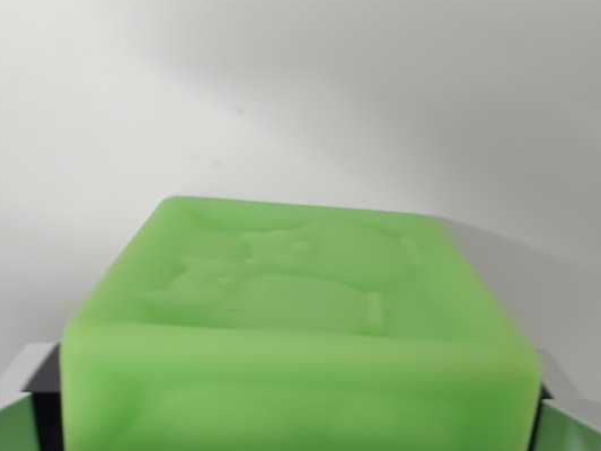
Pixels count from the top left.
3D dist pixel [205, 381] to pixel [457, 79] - 7 centimetres
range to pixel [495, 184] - 11 centimetres
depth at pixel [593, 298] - 12 centimetres
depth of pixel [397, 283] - 9 centimetres
